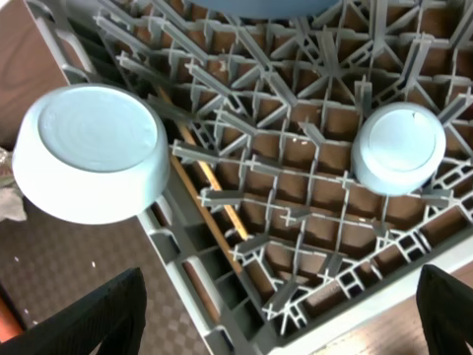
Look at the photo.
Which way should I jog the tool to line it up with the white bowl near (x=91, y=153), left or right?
Left.
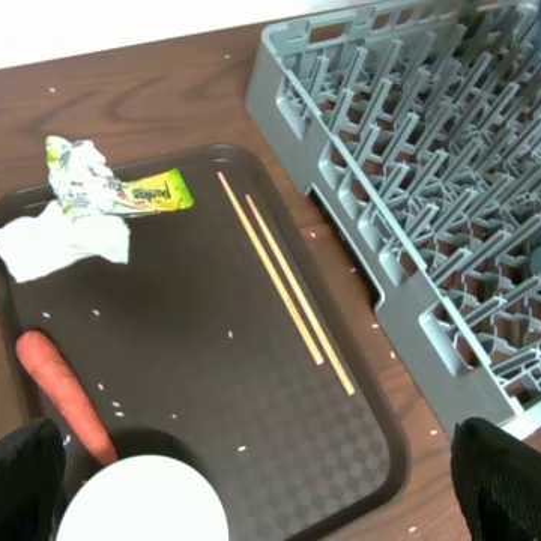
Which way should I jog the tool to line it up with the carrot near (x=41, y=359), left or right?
Left.
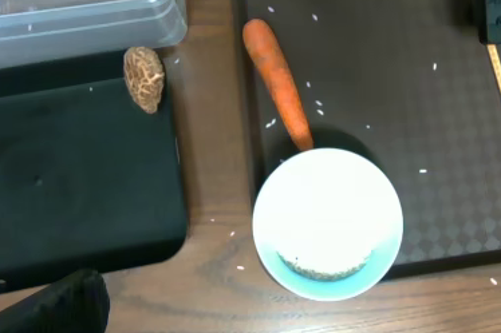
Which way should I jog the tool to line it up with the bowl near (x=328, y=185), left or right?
Right.
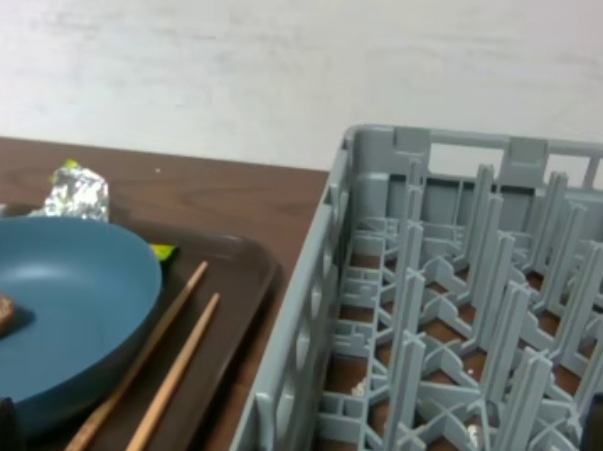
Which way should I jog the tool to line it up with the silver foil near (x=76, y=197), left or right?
Left.
